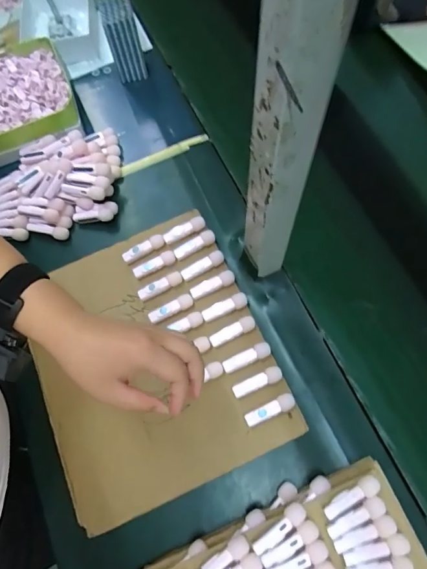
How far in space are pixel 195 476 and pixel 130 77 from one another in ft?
2.137

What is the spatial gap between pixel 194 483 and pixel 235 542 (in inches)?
3.44

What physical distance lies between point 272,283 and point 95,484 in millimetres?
342

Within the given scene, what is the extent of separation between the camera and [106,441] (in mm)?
501

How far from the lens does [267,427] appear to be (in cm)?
48.9

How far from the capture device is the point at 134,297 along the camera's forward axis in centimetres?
56.2

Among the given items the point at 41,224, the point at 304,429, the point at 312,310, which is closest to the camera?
the point at 304,429

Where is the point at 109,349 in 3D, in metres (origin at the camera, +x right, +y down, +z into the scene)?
(-0.087, 0.055, 0.331)

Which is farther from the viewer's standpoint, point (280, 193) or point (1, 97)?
point (1, 97)

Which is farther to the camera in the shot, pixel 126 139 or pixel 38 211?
pixel 126 139

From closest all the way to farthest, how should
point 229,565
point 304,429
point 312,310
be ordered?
point 229,565 → point 304,429 → point 312,310

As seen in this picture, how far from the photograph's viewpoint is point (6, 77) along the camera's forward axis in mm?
644

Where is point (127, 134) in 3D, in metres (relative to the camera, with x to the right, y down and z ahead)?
(-0.157, -0.272, 0.717)

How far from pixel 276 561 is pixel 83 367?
0.276 meters

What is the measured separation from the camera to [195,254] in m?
0.571

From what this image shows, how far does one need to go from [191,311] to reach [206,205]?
170 mm

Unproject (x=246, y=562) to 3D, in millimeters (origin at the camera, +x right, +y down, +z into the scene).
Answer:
(33, 280, 397)

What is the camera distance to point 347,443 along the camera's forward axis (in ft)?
1.582

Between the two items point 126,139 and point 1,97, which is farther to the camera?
point 126,139

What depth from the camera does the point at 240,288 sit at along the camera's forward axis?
0.546 meters

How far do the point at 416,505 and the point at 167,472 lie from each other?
0.961 ft

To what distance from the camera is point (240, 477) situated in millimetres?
482

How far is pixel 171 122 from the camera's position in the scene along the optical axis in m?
0.673
